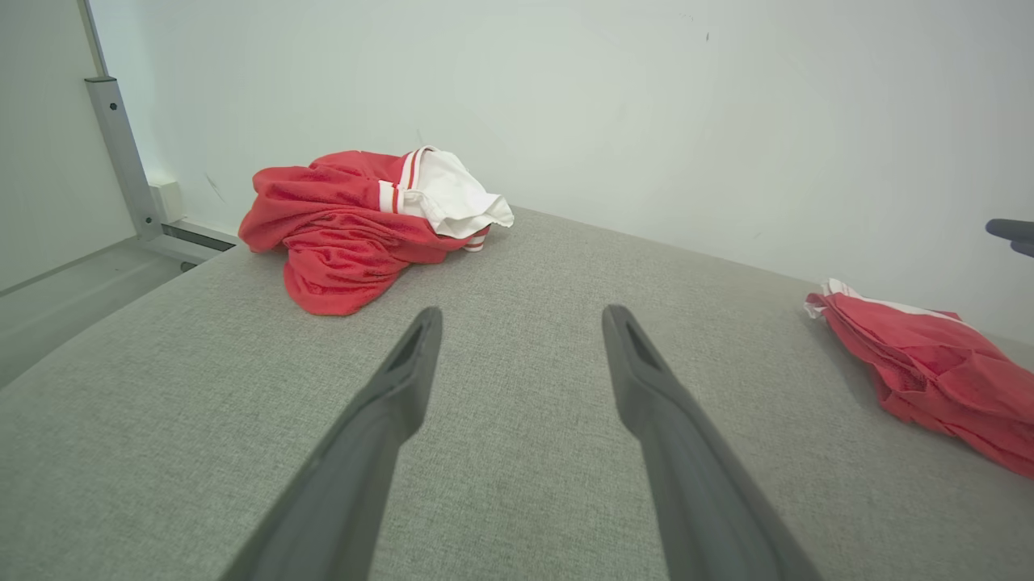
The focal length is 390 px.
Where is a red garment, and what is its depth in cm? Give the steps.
Location: (353, 243)
Endpoints: (323, 157), (390, 284)
Apparent span = √((390 - 323)² + (284 - 157)²) = 144 px
Actual span ≈ 10.6 cm
Depth = focal length · actual span / apparent span = 390 · 10.6 / 144 = 28.7 cm
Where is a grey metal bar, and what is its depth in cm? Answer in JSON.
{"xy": [102, 85], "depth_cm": 61.4}
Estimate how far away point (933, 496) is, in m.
0.221
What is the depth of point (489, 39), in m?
0.562
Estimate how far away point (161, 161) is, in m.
0.777
